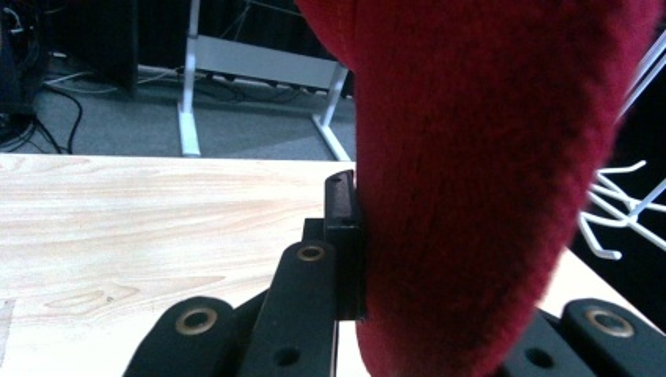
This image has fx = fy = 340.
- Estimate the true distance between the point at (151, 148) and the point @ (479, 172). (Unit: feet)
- roughly 5 ft
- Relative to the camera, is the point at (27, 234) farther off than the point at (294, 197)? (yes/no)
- no
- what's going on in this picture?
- a black gripper is holding a soft red fabric item up close to the camera, above a light table in a room with cables on the floor.
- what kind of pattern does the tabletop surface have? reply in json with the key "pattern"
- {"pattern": "wood grain"}
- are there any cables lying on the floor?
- yes, there are some
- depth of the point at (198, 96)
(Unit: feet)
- roughly 6 ft
